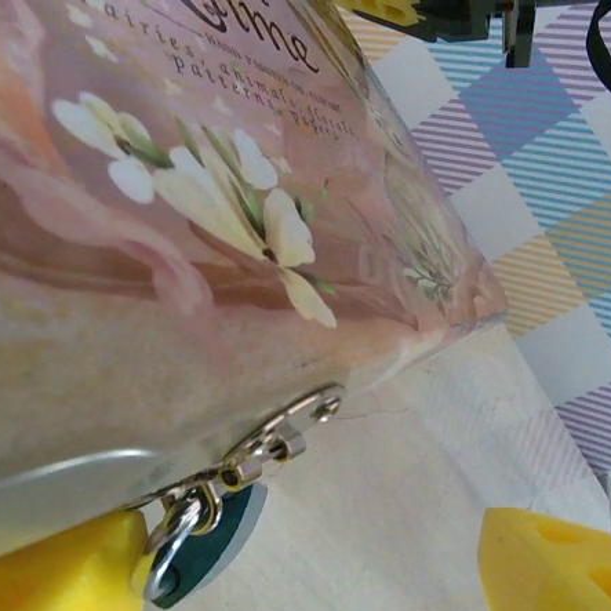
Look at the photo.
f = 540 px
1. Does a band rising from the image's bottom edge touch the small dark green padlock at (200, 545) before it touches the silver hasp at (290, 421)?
yes
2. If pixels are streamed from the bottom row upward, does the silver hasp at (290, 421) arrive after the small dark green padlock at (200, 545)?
yes
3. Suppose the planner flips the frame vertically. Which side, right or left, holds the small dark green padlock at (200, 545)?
left
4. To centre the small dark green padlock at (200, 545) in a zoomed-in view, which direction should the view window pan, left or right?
left
